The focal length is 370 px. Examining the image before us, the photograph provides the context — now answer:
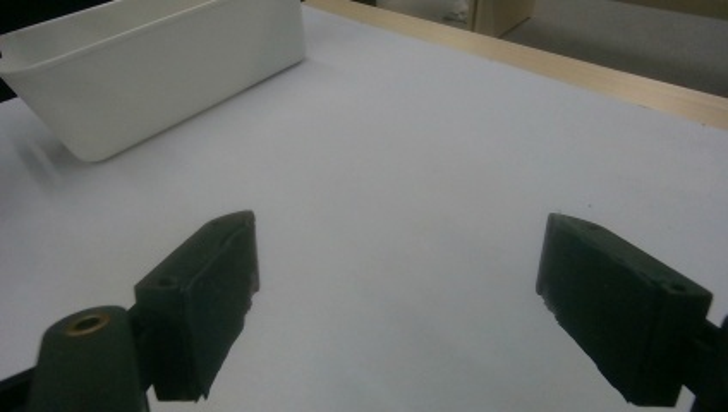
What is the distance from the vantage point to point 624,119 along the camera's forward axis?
0.324m

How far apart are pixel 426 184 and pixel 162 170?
0.752 ft

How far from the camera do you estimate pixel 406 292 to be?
228mm

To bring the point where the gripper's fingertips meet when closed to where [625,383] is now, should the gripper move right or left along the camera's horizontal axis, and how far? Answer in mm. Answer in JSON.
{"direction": "right", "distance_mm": 42}

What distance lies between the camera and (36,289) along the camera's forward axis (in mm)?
252

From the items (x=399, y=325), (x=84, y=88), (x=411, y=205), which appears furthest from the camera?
(x=84, y=88)

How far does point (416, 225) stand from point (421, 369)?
99 mm

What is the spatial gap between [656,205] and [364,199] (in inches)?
8.02

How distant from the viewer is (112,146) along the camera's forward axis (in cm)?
33.9

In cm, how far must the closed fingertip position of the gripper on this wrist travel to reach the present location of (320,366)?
12.4

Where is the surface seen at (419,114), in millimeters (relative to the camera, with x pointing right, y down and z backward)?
(53, -87, -355)

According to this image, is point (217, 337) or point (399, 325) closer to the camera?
point (217, 337)

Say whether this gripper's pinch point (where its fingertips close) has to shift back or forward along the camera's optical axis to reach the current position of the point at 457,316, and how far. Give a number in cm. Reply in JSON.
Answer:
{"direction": "forward", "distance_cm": 10.2}

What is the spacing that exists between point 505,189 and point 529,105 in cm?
11.8

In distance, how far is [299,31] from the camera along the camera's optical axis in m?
0.415

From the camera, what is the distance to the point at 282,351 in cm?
20.9

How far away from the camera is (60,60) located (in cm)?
28.1

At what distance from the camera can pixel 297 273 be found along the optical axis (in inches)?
9.55

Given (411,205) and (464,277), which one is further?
(411,205)

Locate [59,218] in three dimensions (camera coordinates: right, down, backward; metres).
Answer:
(-0.243, 0.011, -0.296)

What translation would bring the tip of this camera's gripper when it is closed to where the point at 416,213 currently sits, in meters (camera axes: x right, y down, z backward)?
(0.029, -0.001, -0.157)

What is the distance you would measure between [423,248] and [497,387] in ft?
0.305

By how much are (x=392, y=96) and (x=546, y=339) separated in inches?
10.41

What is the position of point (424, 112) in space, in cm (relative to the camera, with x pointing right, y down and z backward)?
(5.8, -8.9, -35.6)

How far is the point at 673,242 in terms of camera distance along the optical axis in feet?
0.769

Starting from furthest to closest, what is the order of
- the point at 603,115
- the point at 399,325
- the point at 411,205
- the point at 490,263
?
1. the point at 603,115
2. the point at 411,205
3. the point at 490,263
4. the point at 399,325
